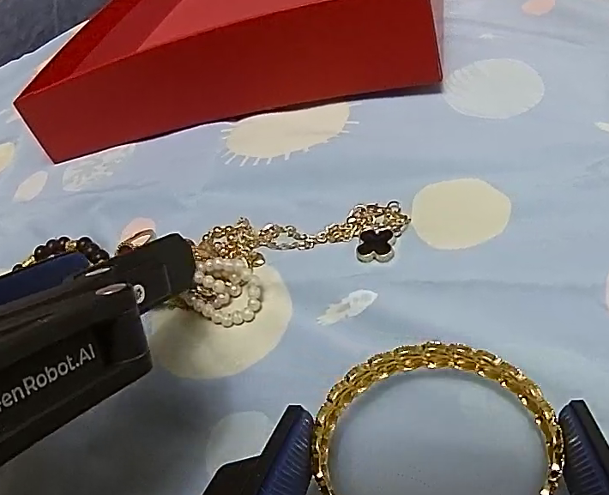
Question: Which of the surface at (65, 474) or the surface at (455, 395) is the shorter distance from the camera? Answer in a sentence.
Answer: Out of the surface at (65, 474) and the surface at (455, 395), closest to the camera is the surface at (455, 395).

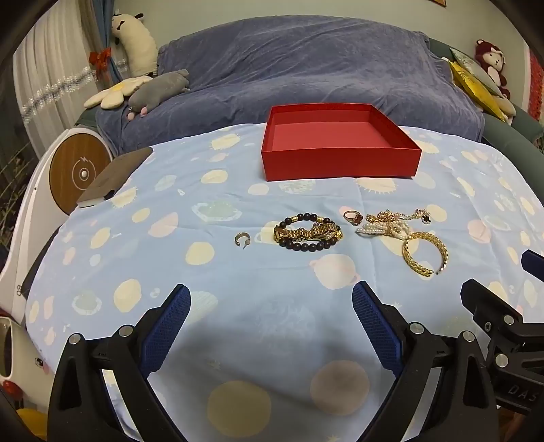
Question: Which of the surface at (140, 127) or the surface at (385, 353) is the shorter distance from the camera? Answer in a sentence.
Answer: Out of the surface at (140, 127) and the surface at (385, 353), closest to the camera is the surface at (385, 353).

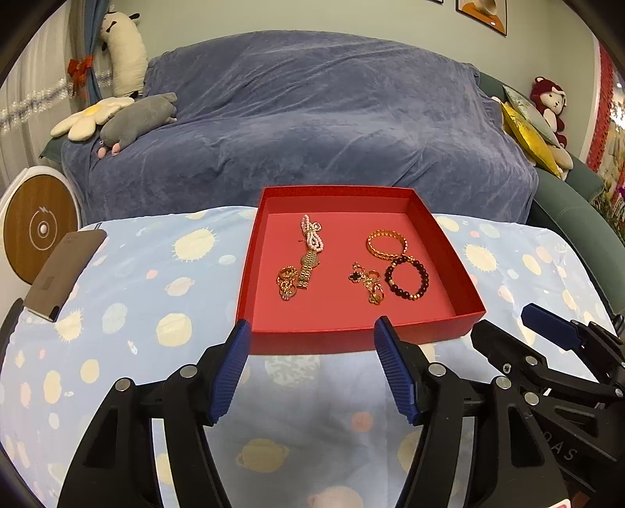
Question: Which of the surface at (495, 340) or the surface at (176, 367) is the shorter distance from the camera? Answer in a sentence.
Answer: Out of the surface at (495, 340) and the surface at (176, 367), closest to the camera is the surface at (495, 340).

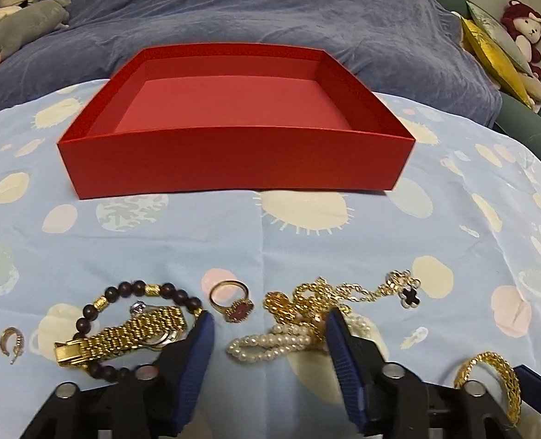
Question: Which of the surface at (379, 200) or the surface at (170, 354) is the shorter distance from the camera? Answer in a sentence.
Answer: Out of the surface at (379, 200) and the surface at (170, 354), closest to the camera is the surface at (170, 354).

